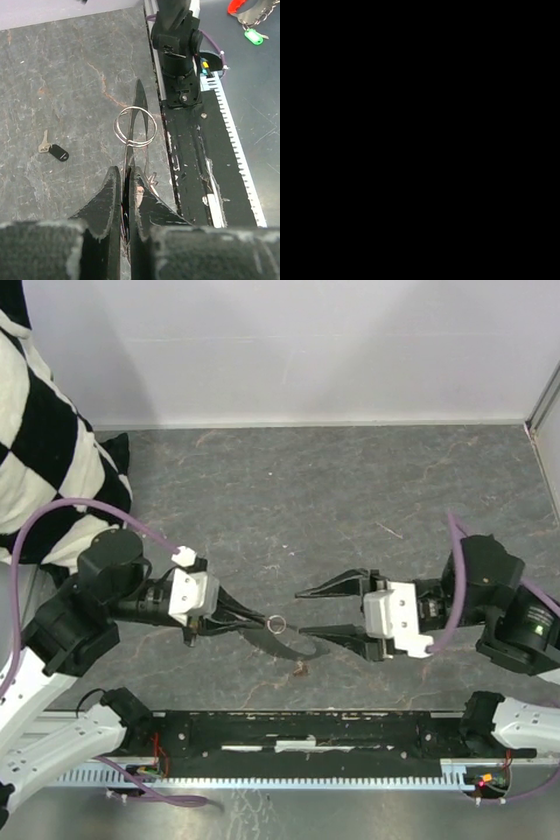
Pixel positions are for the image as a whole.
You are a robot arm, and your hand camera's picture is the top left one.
**Question:** camera to the spot at x=135, y=25 longer than camera to the spot at x=57, y=182?
Options: Yes | No
**Answer:** Yes

**Question:** Is it the case that the spot at x=264, y=156 is closer to the camera than the spot at x=61, y=68?
Options: No | Yes
**Answer:** Yes

**Question:** I need to know which of the spot at x=38, y=213 and the spot at x=66, y=120 is farther from the camera.
Options: the spot at x=38, y=213 | the spot at x=66, y=120
**Answer:** the spot at x=66, y=120

**Question:** i need the depth for the black-headed key at x=57, y=151
Options: 51.5 cm | 27.3 cm
**Answer:** 51.5 cm

